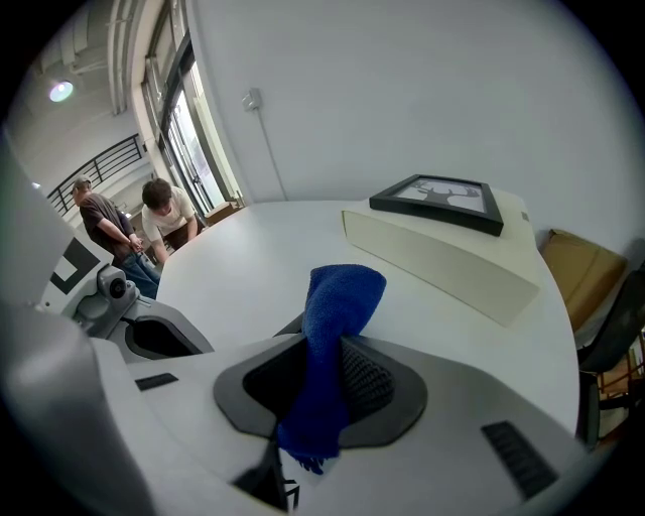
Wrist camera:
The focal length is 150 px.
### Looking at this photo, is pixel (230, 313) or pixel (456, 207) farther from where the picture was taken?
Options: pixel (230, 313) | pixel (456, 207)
pixel (230, 313)

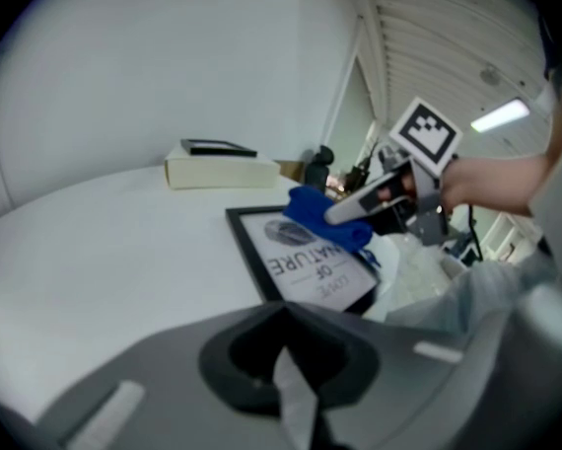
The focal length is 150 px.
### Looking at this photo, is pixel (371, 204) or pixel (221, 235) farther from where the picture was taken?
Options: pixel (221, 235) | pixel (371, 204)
pixel (221, 235)

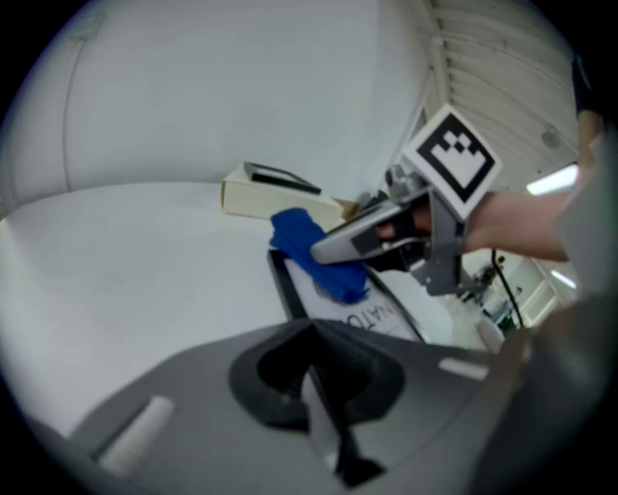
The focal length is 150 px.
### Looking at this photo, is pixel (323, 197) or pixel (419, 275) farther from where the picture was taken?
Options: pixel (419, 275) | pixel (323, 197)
pixel (323, 197)

